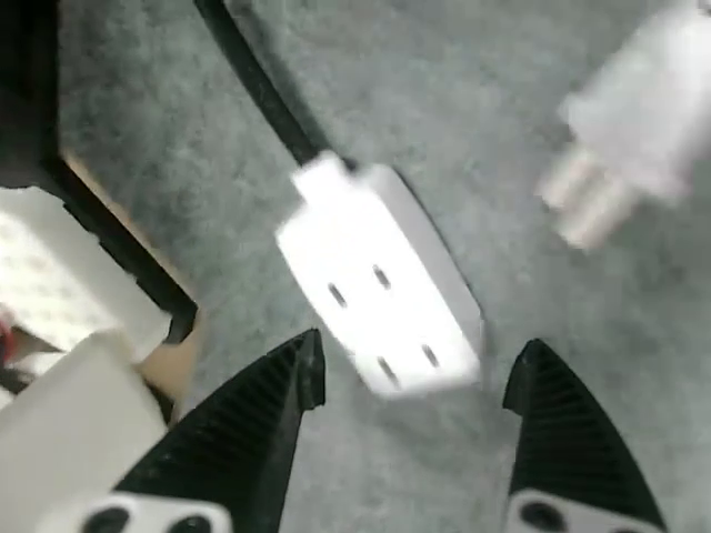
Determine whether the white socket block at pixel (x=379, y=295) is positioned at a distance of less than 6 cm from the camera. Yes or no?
No
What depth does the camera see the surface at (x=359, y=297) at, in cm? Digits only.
12
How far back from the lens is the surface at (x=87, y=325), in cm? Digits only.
14
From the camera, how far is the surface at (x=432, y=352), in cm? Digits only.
12
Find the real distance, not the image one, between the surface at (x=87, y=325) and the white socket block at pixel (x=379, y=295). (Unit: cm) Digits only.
9
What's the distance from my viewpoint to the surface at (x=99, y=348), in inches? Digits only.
5
